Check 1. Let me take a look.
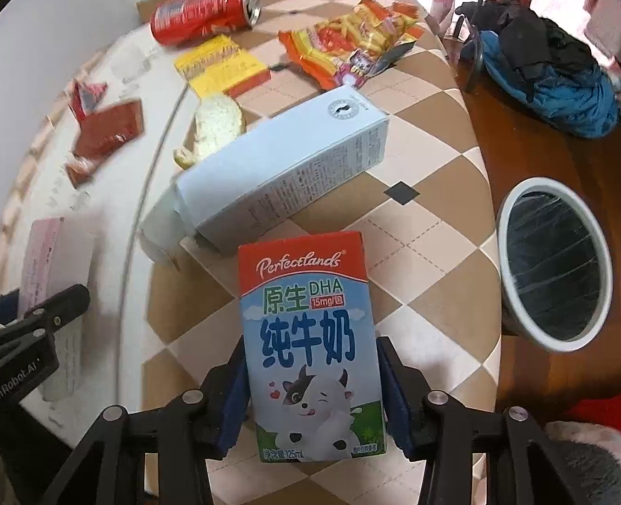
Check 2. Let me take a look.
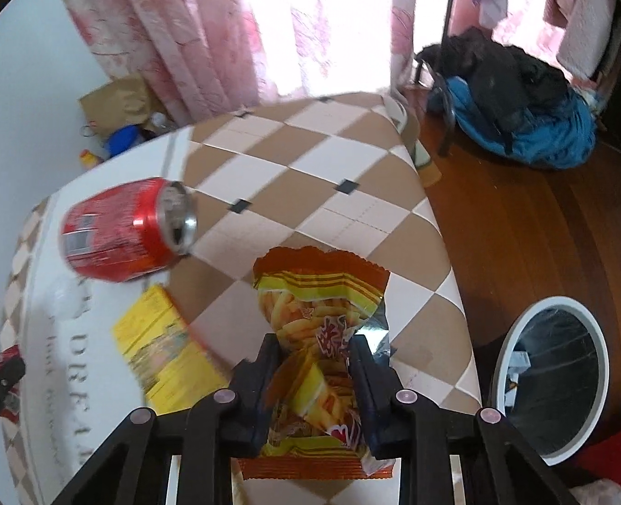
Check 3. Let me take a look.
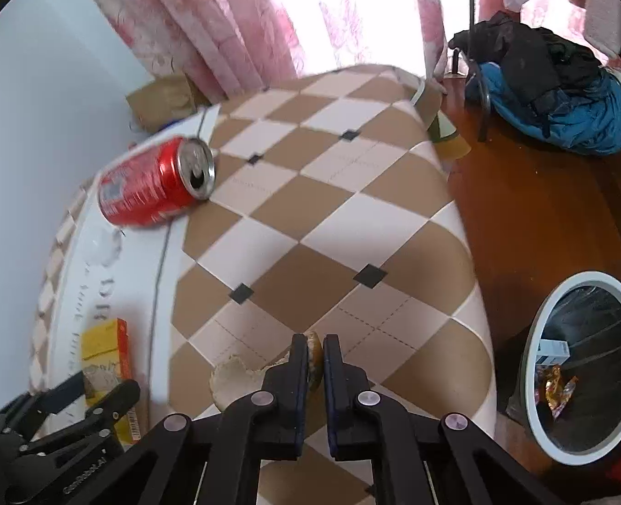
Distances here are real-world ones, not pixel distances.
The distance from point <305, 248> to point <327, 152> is 3.2 in.
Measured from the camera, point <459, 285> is 5.4 in away.
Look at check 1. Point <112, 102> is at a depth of 8.6 in.
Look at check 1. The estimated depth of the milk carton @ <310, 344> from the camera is 3.6 in.
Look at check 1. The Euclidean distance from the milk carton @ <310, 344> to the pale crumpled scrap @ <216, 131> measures 5.6 in.
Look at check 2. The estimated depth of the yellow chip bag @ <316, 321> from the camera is 4.3 in.
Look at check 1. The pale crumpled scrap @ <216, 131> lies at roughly 6.4 in from the camera.
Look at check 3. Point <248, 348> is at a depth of 6.2 in.
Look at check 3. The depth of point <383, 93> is 8.8 in.
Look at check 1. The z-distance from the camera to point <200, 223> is 4.4 in.
